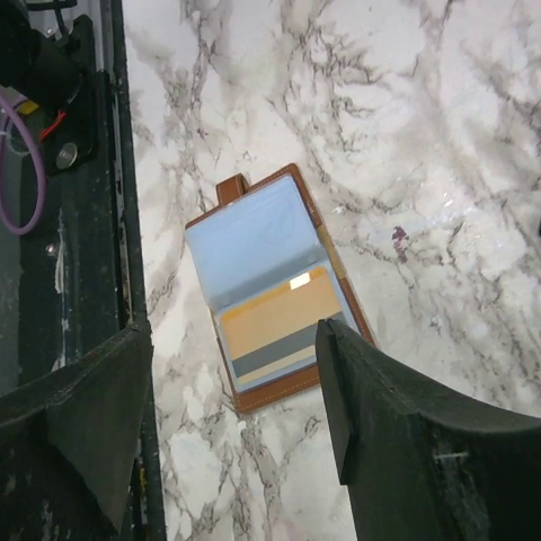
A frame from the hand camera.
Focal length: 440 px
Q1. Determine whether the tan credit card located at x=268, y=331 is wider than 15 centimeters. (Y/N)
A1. N

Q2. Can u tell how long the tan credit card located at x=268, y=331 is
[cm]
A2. 8.8

